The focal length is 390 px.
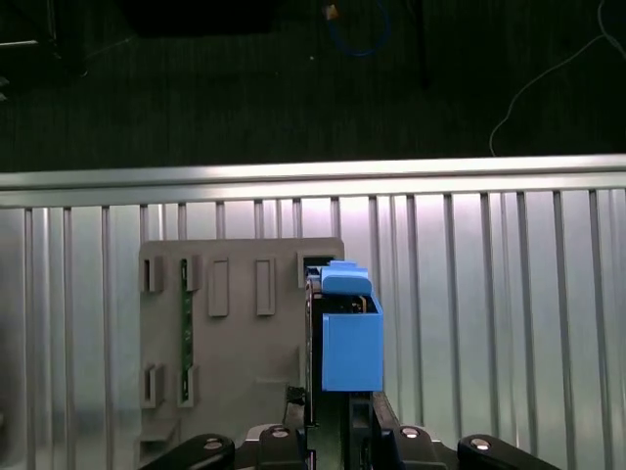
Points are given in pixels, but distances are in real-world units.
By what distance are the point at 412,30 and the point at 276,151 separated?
0.591 metres

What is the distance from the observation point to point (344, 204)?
404 millimetres

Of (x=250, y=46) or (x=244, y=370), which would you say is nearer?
(x=244, y=370)

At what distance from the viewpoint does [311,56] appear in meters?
1.223

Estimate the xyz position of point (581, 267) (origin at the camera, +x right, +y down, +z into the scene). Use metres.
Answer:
(0.287, 0.030, 0.410)

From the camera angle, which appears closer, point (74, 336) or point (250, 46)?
point (74, 336)

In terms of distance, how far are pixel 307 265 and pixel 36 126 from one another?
1248 millimetres

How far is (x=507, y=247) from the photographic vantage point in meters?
0.408

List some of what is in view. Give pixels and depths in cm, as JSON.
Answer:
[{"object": "disk", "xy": [350, 339], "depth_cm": 12.1}]

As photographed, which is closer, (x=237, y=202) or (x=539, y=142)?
(x=237, y=202)

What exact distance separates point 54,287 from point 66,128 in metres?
1.034

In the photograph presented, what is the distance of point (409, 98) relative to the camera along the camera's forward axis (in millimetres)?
1234

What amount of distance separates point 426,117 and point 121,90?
969 millimetres

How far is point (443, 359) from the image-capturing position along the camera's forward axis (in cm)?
40.2

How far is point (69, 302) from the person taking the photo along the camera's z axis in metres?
0.393

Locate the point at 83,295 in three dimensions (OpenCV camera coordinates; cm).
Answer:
(-23.6, 5.7, 39.4)

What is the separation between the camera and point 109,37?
1.205 meters

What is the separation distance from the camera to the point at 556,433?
0.403 metres
